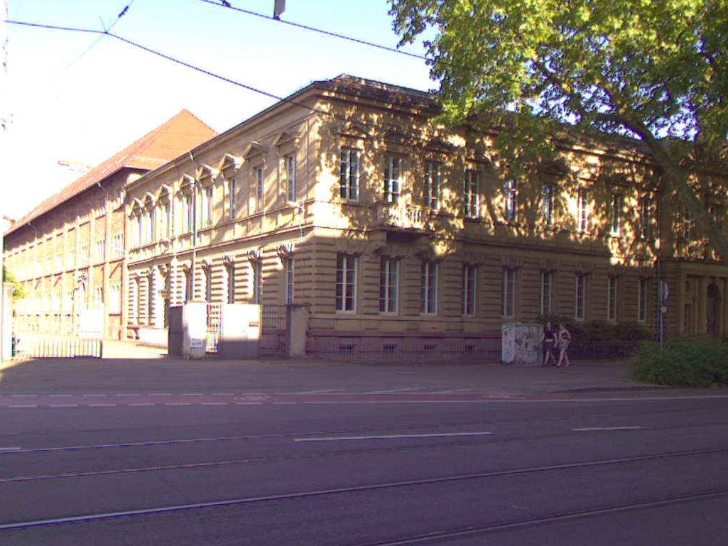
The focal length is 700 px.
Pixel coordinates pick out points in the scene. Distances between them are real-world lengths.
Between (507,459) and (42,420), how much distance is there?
20.7 feet

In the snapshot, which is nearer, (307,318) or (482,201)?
(307,318)

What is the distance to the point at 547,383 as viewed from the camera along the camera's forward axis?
19411 millimetres

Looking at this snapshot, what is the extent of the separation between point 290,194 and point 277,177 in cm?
108

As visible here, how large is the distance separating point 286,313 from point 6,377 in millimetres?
12593

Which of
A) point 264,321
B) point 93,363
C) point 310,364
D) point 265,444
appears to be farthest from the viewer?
point 264,321

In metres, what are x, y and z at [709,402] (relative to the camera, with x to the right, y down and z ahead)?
(6.92, 2.58, 15.34)

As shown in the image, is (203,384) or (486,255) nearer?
(203,384)

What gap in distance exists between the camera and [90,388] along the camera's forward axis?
1420 centimetres

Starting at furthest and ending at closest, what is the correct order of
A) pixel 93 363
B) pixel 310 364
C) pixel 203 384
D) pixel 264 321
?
pixel 264 321 > pixel 310 364 > pixel 93 363 > pixel 203 384

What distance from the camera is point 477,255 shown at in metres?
33.3

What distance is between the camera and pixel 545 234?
3614 centimetres

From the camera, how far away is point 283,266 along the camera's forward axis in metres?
29.7

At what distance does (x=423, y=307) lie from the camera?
102ft

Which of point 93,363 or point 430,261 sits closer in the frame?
point 93,363

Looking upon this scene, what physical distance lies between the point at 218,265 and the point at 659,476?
28.7m

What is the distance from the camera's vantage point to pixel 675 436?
10.3 meters

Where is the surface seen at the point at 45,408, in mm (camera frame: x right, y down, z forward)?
(-5179, 2108, 10685)

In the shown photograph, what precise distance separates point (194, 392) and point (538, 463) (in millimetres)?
8019

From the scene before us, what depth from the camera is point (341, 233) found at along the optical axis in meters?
28.3

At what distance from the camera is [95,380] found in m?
15.8

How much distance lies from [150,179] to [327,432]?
36572 millimetres

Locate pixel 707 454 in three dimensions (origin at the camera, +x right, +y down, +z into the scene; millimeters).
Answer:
(4095, 2125, 9086)
